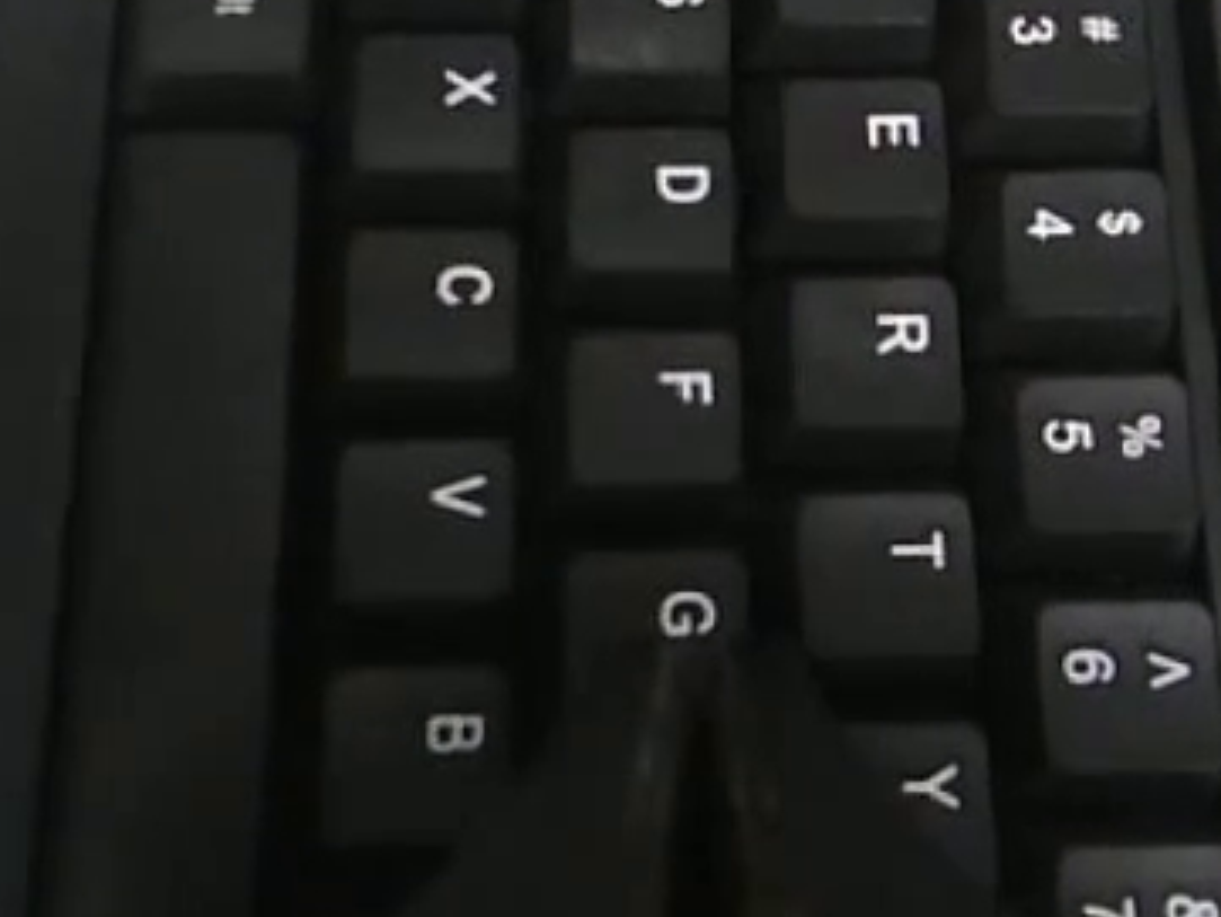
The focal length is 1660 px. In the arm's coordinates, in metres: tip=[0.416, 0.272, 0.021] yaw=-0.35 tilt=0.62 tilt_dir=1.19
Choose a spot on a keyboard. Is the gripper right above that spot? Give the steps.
Keyboard: pixel (596, 143)
Where the gripper would land: (686, 848)
Error right in the picture ≈ -0.008 m
Error up in the picture ≈ 0.060 m
Picture right, in the arm's axes = (cos(yaw), sin(yaw)) = (cos(-0.35), sin(-0.35)) = (0.939, -0.343)
Picture up, in the arm's axes = (-sin(yaw), cos(yaw)) = (0.343, 0.939)
Move = error right × picture right + error up × picture up = -0.008 × (0.939, -0.343) + 0.060 × (0.343, 0.939) = (0.013, 0.059) m
New position = tip + move = (0.416, 0.272) + (0.013, 0.059) = (0.429, 0.331) m
Distance to move = √(0.013² + 0.059²) = 0.060 m
Lined up (within 0.02 m)? 0.060 ≥ 0.02, so no
